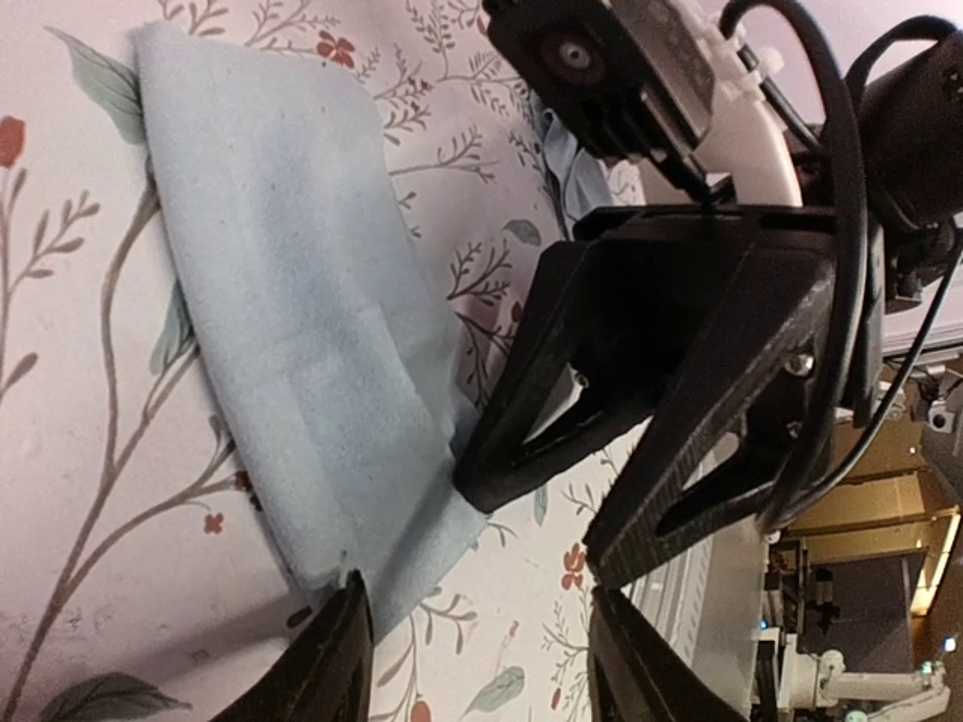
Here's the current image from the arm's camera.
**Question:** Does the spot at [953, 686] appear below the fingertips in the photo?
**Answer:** Yes

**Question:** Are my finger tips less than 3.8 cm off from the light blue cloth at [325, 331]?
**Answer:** No

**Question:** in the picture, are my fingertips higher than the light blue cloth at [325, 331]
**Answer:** No

